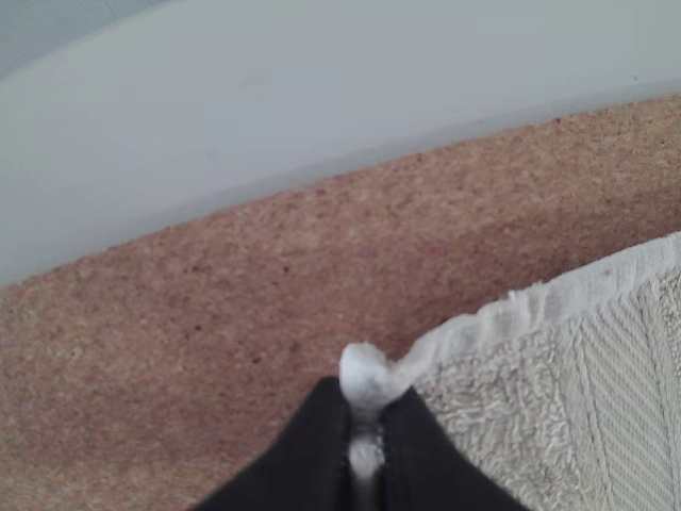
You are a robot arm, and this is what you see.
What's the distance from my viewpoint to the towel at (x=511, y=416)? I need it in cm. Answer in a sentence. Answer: From where the picture was taken, the towel at (x=511, y=416) is about 11 cm away.
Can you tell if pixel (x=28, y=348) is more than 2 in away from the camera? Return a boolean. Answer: True
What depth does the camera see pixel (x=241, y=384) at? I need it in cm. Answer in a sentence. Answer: Pixel (x=241, y=384) is at a depth of 10 cm.
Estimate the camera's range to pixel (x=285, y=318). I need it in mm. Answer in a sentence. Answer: Pixel (x=285, y=318) has a depth from the camera of 104 mm.
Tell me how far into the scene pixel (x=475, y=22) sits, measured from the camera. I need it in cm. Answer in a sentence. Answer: Pixel (x=475, y=22) has a depth from the camera of 11 cm.
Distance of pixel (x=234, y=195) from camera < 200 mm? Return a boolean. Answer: True
